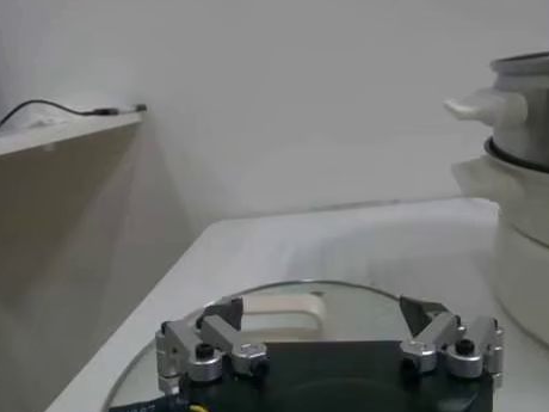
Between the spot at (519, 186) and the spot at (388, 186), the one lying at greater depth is the spot at (388, 186).
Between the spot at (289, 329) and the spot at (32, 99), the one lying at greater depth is the spot at (32, 99).
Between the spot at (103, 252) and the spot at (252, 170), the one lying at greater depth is the spot at (103, 252).
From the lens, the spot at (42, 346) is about 95.8 cm away.
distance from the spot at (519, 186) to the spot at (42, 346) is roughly 105.9 cm
